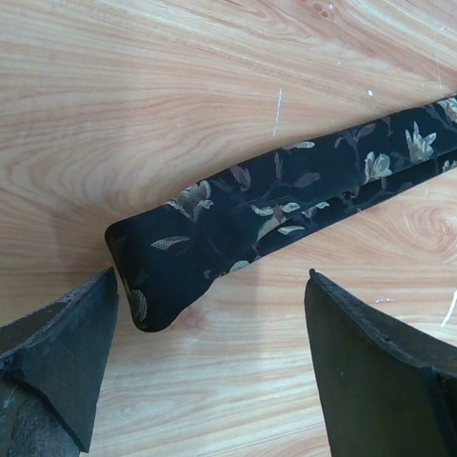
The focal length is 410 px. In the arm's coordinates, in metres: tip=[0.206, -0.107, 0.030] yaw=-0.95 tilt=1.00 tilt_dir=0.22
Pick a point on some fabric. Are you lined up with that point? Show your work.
Fabric: at (273, 199)
Where the gripper would land if lowered vertically: (202, 278)
Error right in the image ≈ 0.038 m
Error up in the image ≈ 0.032 m
Image right, in the arm's axes = (cos(yaw), sin(yaw)) = (cos(-0.95), sin(-0.95)) = (0.582, -0.813)
Image up, in the arm's axes = (-sin(yaw), cos(yaw)) = (0.813, 0.582)
Move = error right × image right + error up × image up = 0.038 × (0.582, -0.813) + 0.032 × (0.813, 0.582) = (0.048, -0.012) m
Target = tip + move = (0.206, -0.107) + (0.048, -0.012) = (0.254, -0.119) m
Distance to move = √(0.048² + (-0.012)²) = 0.049 m
Lined up (within 0.02 m)? 0.049 ≥ 0.02, so no
